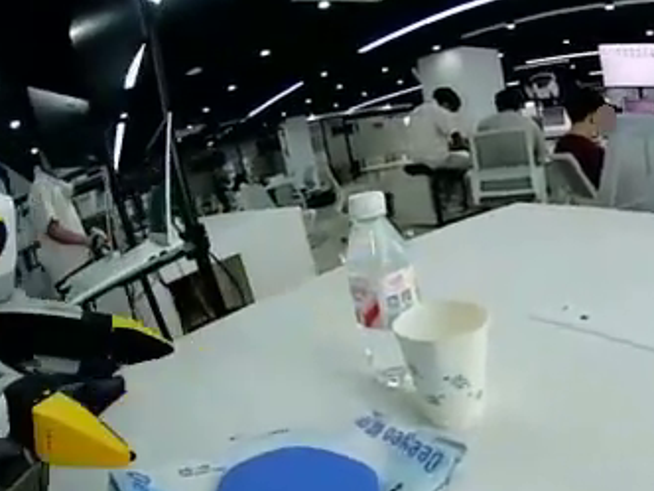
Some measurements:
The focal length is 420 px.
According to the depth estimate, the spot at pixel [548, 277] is 21 inches from the camera.
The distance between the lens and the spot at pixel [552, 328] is 16 inches.
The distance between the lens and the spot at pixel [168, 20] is 141 inches.
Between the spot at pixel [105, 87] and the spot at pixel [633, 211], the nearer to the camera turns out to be the spot at pixel [633, 211].
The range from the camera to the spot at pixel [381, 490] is 9 inches.
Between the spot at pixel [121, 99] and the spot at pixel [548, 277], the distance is 207 inches.
